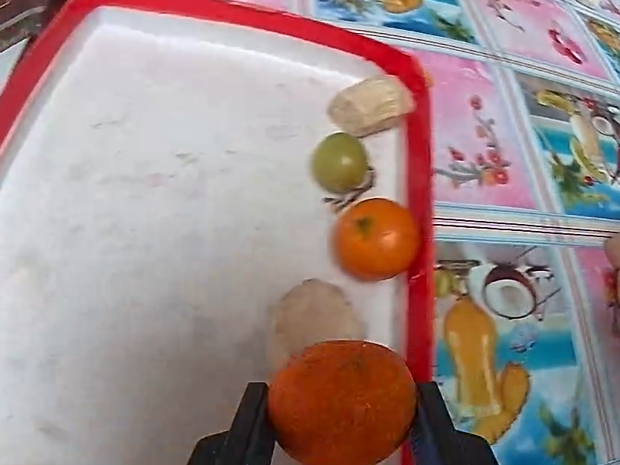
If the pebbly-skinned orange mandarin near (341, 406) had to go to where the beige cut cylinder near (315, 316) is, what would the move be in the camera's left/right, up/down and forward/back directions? 0.4 inches left, 0.5 inches up, 2.8 inches forward
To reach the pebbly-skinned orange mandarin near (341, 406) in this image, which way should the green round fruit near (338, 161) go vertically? down
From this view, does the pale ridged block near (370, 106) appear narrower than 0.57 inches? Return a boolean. false
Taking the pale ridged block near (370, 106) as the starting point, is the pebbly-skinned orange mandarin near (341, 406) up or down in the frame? down
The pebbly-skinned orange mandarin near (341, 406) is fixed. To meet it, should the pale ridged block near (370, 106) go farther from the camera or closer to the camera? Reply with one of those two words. closer
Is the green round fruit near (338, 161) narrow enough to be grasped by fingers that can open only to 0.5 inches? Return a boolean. false
